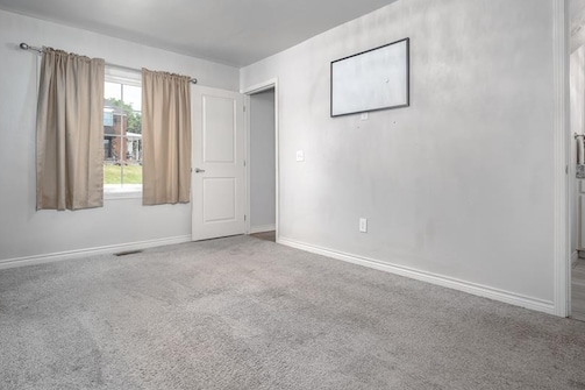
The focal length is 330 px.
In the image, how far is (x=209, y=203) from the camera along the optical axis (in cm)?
453

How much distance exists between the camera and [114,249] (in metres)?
3.87

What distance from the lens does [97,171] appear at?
12.1ft

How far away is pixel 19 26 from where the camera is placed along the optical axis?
320 centimetres

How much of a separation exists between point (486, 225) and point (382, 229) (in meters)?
0.92

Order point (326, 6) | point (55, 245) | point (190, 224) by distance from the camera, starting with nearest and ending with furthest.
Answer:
point (326, 6), point (55, 245), point (190, 224)

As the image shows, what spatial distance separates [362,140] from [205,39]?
221 centimetres

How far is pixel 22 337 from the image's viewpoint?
193cm

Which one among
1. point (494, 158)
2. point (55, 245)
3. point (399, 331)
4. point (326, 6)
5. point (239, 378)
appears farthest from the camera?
point (55, 245)

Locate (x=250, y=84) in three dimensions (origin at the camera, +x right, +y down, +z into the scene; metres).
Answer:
(-0.60, -1.62, 4.68)

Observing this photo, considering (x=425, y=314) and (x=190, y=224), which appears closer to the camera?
(x=425, y=314)

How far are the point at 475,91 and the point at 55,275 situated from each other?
384cm

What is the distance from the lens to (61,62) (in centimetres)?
339

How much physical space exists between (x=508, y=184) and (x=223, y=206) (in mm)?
3485

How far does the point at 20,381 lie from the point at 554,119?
10.4 ft

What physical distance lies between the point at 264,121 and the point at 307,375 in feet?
13.9

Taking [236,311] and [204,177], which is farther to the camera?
[204,177]

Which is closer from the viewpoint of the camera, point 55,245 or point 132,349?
point 132,349

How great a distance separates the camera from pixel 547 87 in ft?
6.52

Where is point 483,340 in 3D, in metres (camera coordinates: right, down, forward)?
(1.03, 0.78, 1.77)

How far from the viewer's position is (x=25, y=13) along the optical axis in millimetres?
3169

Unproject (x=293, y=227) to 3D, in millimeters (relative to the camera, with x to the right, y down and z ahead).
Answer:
(23, 392, 4085)

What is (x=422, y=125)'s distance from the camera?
2.67 metres
